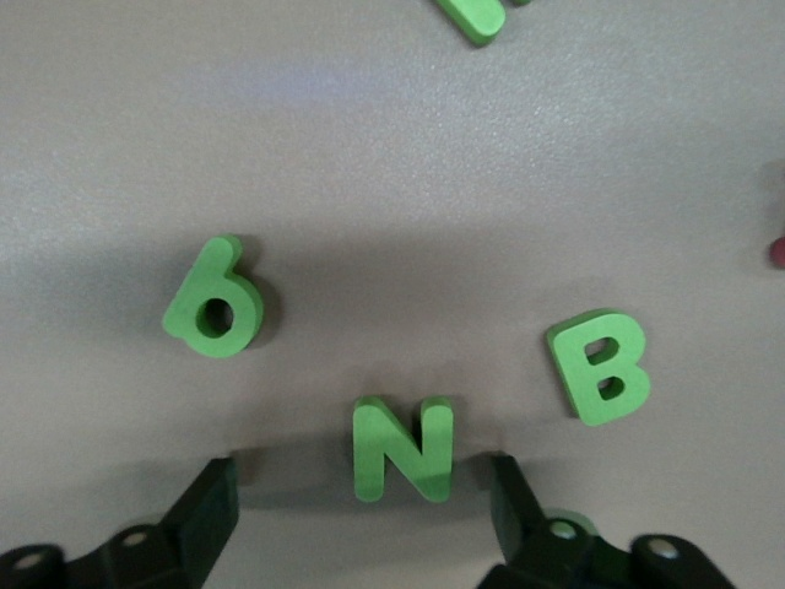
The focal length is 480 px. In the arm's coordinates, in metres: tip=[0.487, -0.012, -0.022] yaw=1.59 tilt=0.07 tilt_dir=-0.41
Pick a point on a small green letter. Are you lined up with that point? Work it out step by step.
Small green letter: pixel (597, 404)
Going straight down, the gripper lands at: (363, 469)
Offset right in the image ~ 0.070 m
Offset up in the image ~ 0.032 m
Image right, in the arm's axes = (cos(yaw), sin(yaw)) = (cos(1.59), sin(1.59)) = (-0.019, 1.000)
Image up, in the arm's axes = (-sin(yaw), cos(yaw)) = (-1.000, -0.019)
Move = offset right * image right + offset up * image up = 0.070 * (-0.019, 1.000) + 0.032 * (-1.000, -0.019) = (-0.033, 0.069) m
Goal = tip + move = (0.487, -0.012) + (-0.033, 0.069) = (0.454, 0.057) m
Length of the move = sqrt((-0.033)**2 + 0.069**2) = 0.076 m
Lined up (within 0.02 m)? 0.076 >= 0.02, so no
